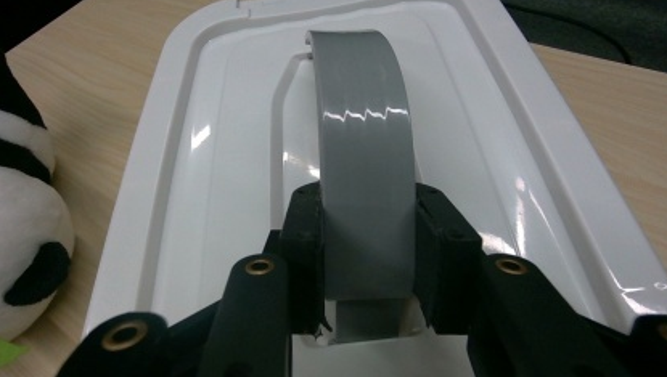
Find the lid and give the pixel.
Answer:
(193,180)

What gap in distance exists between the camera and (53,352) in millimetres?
238

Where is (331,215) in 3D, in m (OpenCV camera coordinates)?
(0.000, 0.007, 0.092)

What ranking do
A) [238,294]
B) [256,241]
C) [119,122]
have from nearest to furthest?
[238,294] → [256,241] → [119,122]

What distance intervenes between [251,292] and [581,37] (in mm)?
1565

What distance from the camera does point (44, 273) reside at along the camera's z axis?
20.4 cm

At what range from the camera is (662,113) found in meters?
0.280

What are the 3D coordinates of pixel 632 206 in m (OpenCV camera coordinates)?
(0.209, 0.012, 0.242)

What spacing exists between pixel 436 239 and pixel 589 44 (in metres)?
1.515

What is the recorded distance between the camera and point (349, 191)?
0.091 metres

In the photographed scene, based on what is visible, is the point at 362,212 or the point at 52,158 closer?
the point at 362,212

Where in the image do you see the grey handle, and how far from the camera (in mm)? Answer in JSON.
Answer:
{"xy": [364, 156], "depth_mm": 92}

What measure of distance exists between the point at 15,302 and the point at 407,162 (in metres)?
0.237

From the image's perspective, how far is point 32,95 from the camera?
388 millimetres

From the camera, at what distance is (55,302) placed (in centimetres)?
25.7

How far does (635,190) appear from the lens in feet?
0.814

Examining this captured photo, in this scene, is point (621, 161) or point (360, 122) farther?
point (621, 161)

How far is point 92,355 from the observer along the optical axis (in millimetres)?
52
